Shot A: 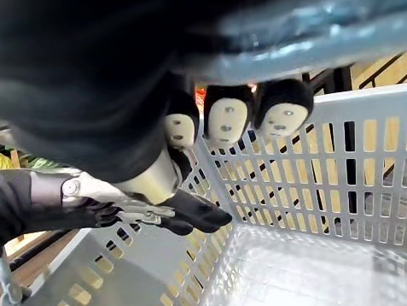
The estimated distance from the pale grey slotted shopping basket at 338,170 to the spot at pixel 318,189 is 0.04 metres.
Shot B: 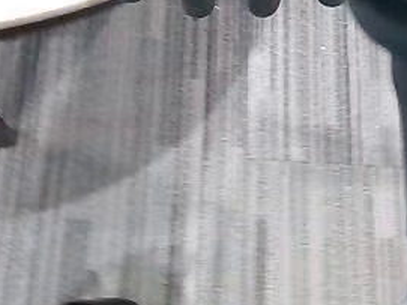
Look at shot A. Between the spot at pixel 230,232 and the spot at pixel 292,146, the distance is 0.18 metres.
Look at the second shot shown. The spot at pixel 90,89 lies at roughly 0.66 metres from the camera.
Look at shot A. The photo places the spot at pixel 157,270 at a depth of 0.28 metres.
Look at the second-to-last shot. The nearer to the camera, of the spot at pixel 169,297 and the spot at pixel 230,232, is the spot at pixel 169,297.
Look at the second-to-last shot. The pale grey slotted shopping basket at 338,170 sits 0.29 metres from the camera.
